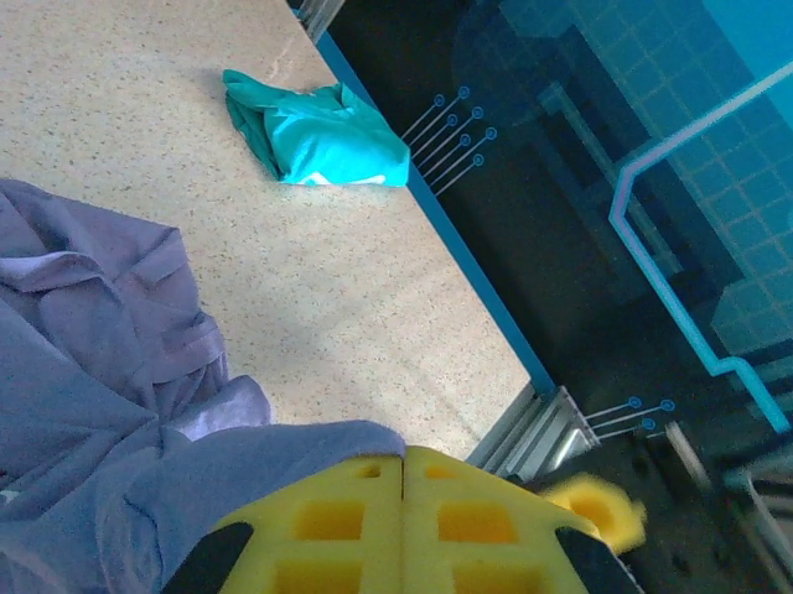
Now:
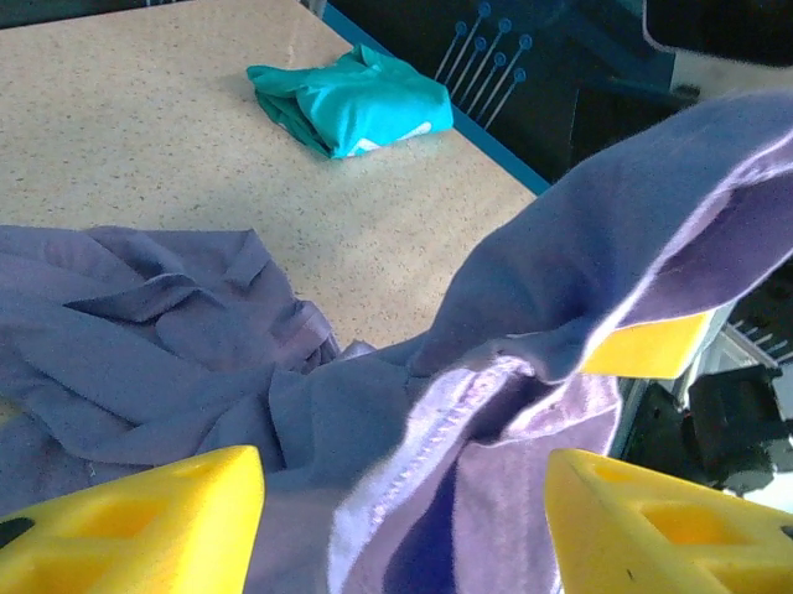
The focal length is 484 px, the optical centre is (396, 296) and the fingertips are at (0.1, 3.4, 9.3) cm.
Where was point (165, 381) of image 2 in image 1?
[27, 366]
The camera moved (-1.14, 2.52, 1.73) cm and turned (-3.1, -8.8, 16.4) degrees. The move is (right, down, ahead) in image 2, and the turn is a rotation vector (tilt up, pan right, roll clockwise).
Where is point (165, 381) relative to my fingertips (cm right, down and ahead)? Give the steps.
In image 1: (27, 366)
Lens distortion: small
Corrected for the turn = (27, 366) rotated by (3.1, 8.8, -16.4) degrees = (162, 416)
Disparity in y = 416 − 381 = 35 px
Pixels from centre = 416 − 296 = 120 px
Depth = (focal length × move down − pixels from centre × move ahead) / disparity = (484 × 2.52 − 120 × 1.73) / 35 = (1219.68 − 207.6) / 35 = 1012.08 / 35 = 28.9 cm
Right of the camera ≈ -13.9 cm
Down from the camera ≈ 5.2 cm
Offset = (right, down, depth) − fingertips = (-13.9, 5.2, 28.9) − (0.1, 3.4, 9.3) = (-14.0, 1.8, 19.6) cm
Would closing now pinch that exact spot? no
